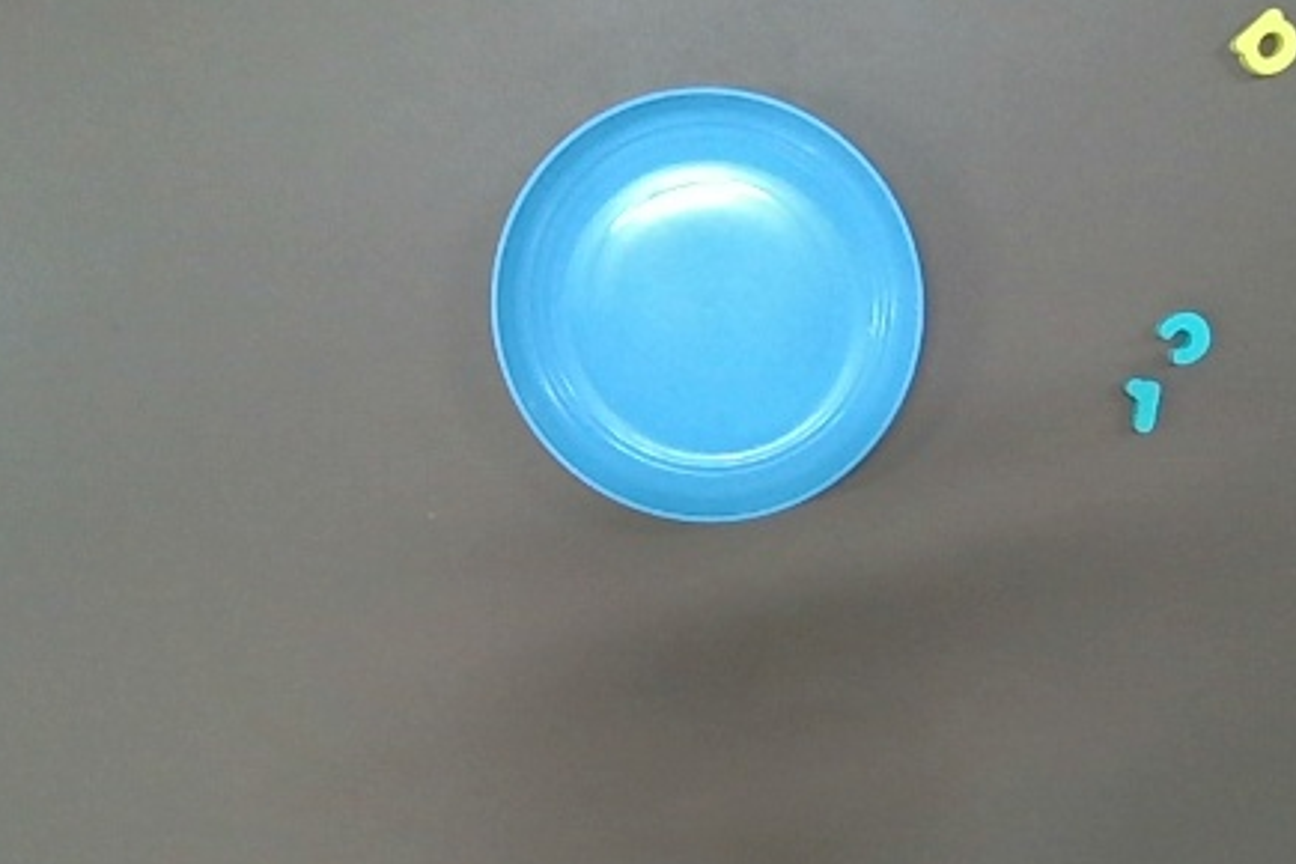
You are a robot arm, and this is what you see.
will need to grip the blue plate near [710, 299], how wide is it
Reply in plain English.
Side to side, the width of the blue plate near [710, 299] is about 19.7 cm.

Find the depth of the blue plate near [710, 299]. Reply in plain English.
The depth of the blue plate near [710, 299] is 54.5 cm.

